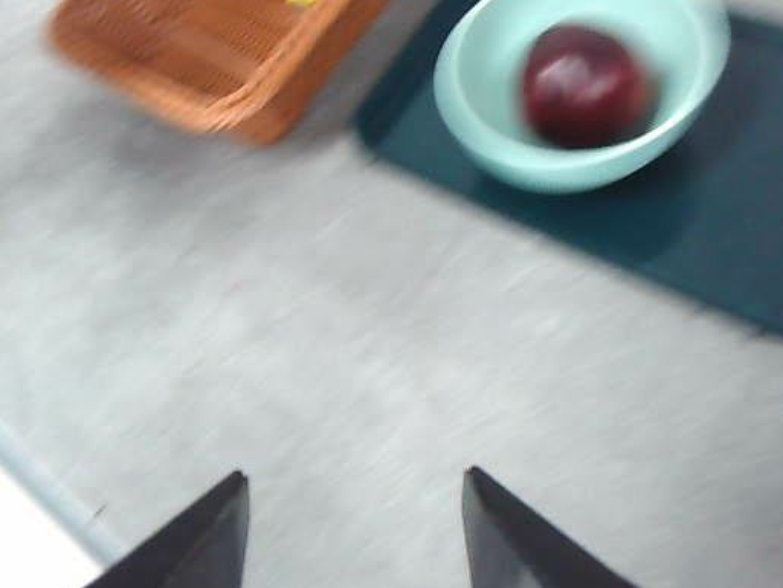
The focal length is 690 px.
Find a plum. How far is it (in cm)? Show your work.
Position in the image: (585, 86)
Edge pixels: (519, 86), (655, 86)
Size in the image = 655 - 519 = 136 px
Physical size ≈ 6.2 cm
Depth = focal length × physical size / size in the image = 690 × 6.2 / 136 = 31.5 cm
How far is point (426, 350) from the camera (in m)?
0.34
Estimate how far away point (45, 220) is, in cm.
46.5
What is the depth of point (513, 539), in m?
0.09
